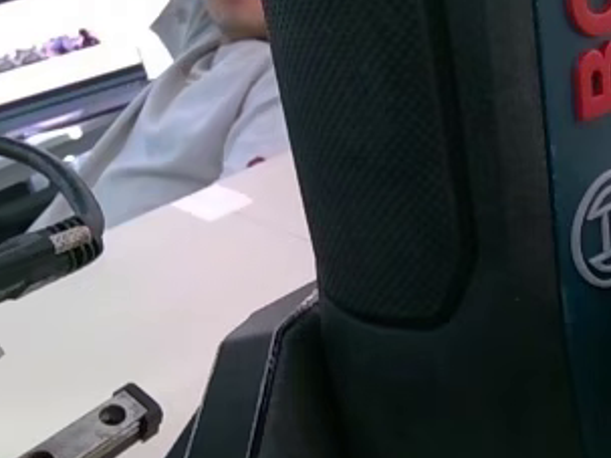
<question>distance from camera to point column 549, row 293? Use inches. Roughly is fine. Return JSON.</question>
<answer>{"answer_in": 3}</answer>
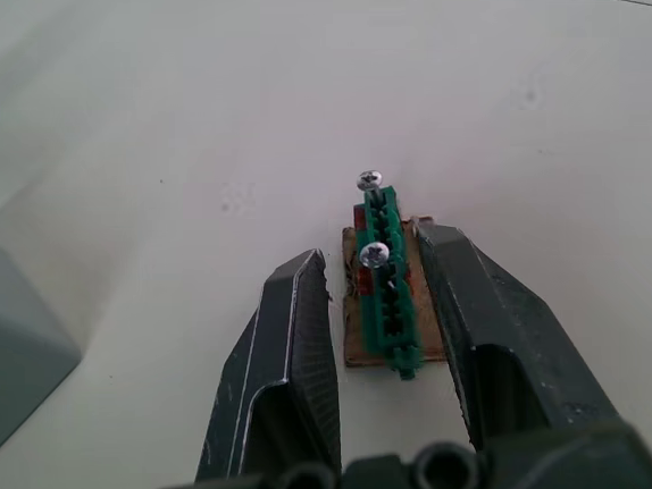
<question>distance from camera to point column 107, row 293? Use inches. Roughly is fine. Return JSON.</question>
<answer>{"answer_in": 5}</answer>
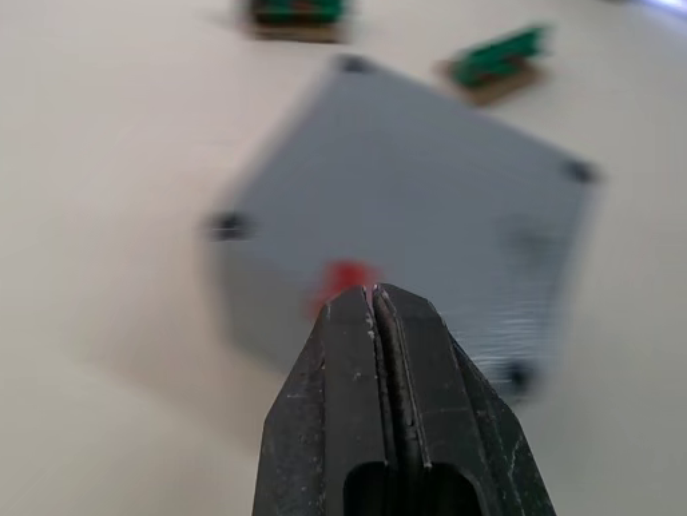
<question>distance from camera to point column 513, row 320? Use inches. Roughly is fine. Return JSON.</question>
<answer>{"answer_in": 4}</answer>
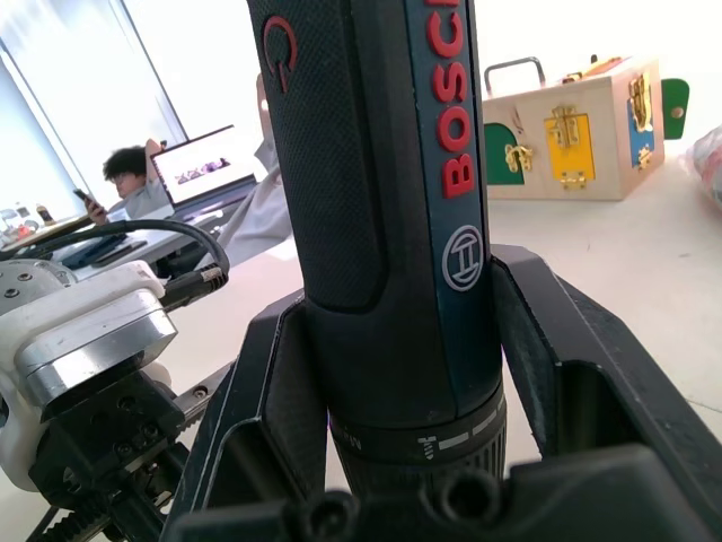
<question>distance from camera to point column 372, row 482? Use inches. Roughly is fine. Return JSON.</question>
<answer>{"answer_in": 3}</answer>
